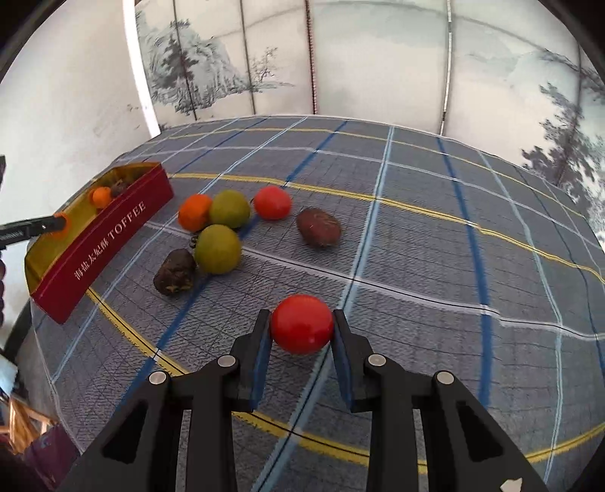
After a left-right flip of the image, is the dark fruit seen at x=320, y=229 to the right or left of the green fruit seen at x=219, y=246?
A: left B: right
A
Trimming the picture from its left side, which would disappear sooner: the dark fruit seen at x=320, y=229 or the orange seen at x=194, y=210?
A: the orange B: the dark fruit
A
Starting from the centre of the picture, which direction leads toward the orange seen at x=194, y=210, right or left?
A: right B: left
B
